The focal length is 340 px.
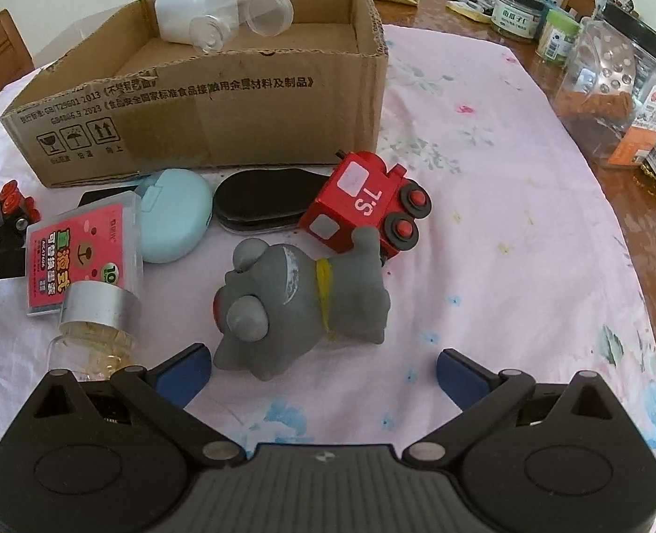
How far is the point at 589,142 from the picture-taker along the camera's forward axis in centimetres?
23.5

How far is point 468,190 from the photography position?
0.203 metres

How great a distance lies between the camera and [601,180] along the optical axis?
0.225 metres

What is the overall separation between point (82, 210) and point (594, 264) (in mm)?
306

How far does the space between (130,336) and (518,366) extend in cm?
17.7

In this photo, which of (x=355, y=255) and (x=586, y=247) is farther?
(x=586, y=247)

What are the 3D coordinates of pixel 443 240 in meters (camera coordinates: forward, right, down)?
(0.183, 0.063, -0.014)

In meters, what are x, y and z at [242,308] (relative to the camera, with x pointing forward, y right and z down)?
(0.118, -0.030, 0.015)

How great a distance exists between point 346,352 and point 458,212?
0.107 m

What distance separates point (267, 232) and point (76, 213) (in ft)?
0.352

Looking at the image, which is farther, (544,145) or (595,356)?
(544,145)

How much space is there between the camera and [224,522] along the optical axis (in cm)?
3.8

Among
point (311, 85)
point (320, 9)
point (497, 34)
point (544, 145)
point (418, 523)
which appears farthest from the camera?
point (497, 34)

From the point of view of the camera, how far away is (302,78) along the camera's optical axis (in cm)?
15.0

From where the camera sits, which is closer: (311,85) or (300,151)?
(311,85)

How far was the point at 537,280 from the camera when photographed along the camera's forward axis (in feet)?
0.564

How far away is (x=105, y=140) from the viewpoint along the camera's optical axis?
171 mm

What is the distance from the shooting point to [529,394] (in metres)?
0.075

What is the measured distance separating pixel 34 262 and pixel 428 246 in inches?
8.75

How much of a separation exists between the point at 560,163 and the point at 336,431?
0.842 feet

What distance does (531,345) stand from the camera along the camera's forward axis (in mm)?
153

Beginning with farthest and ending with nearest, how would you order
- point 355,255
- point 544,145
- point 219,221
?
1. point 544,145
2. point 219,221
3. point 355,255

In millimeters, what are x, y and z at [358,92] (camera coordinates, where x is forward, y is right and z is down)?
(157, 15, -86)
